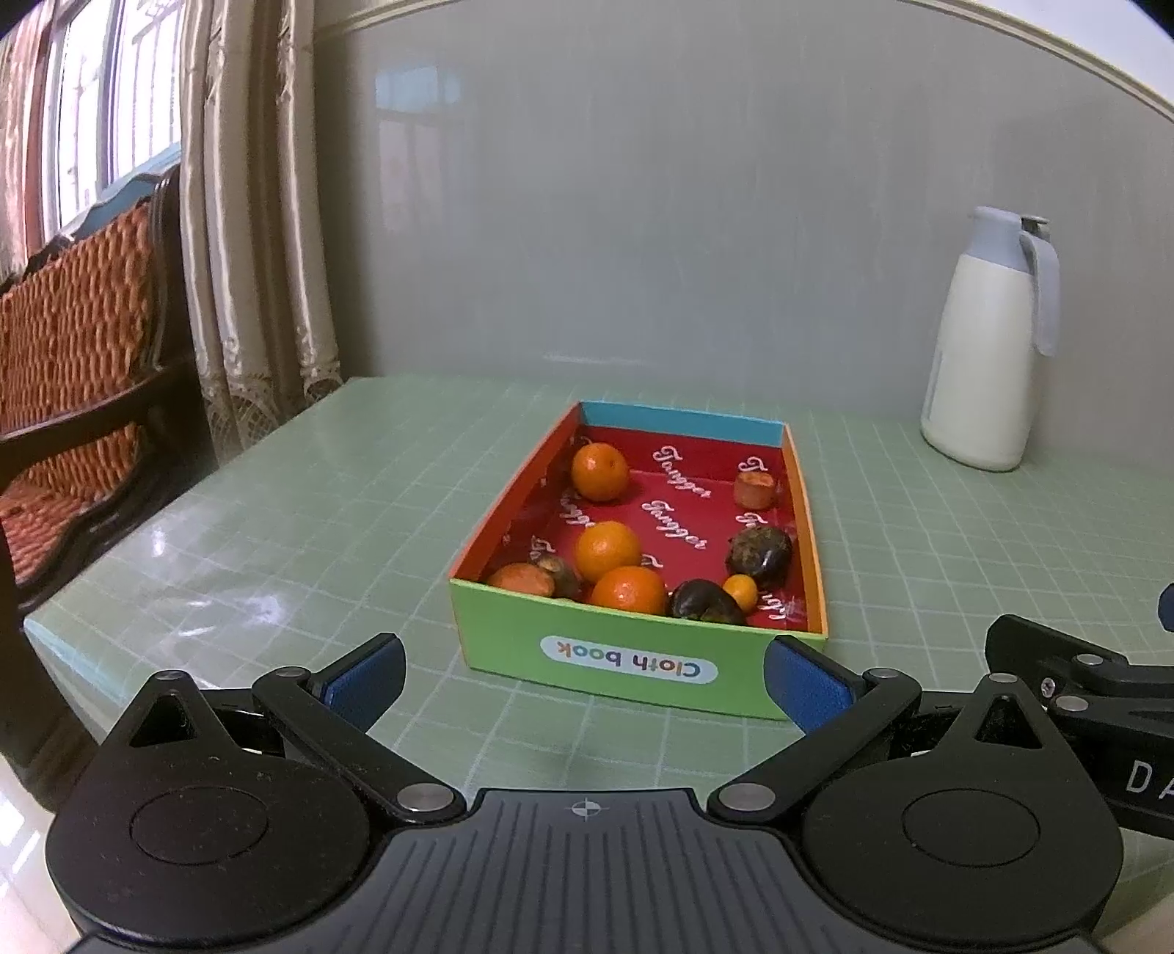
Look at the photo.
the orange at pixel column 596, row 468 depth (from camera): 370 millimetres
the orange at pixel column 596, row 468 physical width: 40 millimetres
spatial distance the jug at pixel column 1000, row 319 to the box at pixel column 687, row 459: 331 millimetres
